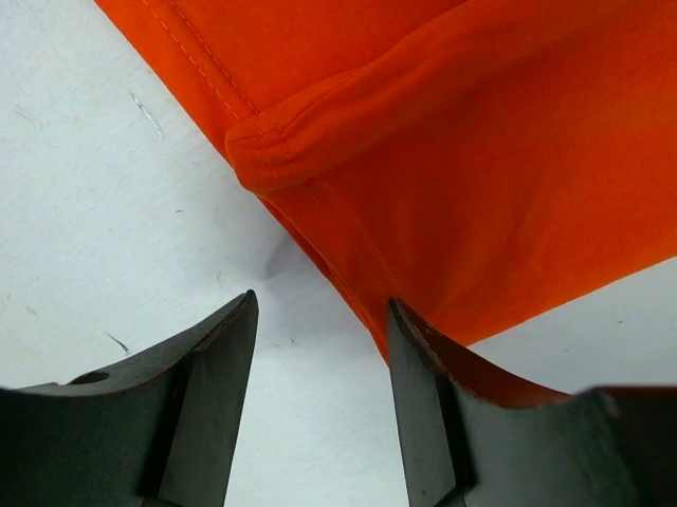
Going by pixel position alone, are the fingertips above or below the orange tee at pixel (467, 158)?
below
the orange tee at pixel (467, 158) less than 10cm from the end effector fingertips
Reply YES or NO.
YES
